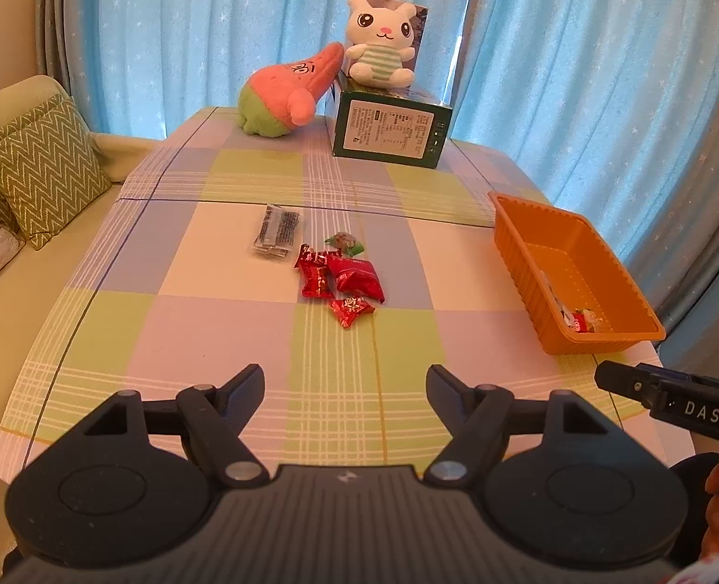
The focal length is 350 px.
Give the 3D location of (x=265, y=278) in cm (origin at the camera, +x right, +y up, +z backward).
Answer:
(-9.8, 1.4, -36.0)

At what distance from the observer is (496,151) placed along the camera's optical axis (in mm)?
822

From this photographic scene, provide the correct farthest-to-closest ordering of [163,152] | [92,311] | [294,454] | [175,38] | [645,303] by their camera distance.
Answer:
[175,38], [163,152], [645,303], [92,311], [294,454]

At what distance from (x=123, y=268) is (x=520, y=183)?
29.59 inches

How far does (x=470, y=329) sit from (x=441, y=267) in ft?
0.320

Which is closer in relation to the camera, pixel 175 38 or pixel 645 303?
pixel 645 303

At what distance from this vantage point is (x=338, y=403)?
0.280 m

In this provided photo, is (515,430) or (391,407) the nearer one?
(515,430)

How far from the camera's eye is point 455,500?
52 mm

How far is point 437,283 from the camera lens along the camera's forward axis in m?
0.410

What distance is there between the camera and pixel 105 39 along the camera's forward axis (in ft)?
2.398

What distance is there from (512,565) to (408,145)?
2.100 feet

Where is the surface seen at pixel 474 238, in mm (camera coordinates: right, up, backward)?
(169, 78, -494)

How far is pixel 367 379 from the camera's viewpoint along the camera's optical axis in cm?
30.1

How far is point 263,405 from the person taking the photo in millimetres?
265

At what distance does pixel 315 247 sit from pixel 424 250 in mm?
141

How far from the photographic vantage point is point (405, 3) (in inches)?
19.19
